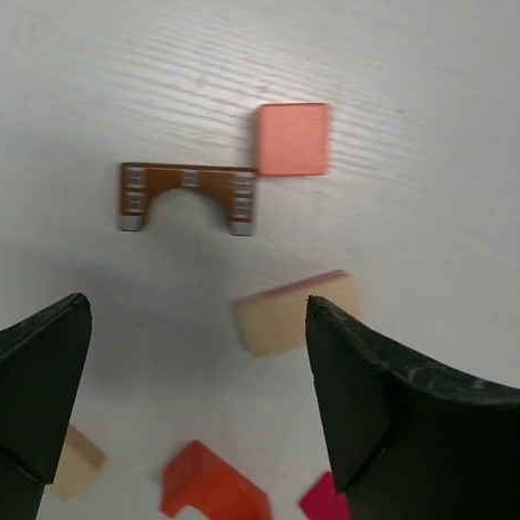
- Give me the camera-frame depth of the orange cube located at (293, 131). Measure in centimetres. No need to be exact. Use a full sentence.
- Looking through the camera, the orange cube located at (293, 131) is about 18cm away.
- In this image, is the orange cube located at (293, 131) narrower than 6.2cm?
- yes
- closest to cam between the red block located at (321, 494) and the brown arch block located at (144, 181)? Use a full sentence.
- Between the brown arch block located at (144, 181) and the red block located at (321, 494), the nearer to the camera turns out to be the brown arch block.
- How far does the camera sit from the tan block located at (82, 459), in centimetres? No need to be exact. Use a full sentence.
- The z-distance from the camera to the tan block located at (82, 459) is 24cm.
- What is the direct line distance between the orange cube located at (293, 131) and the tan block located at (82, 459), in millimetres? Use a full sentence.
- The segment joining the orange cube located at (293, 131) and the tan block located at (82, 459) has a length of 199mm.
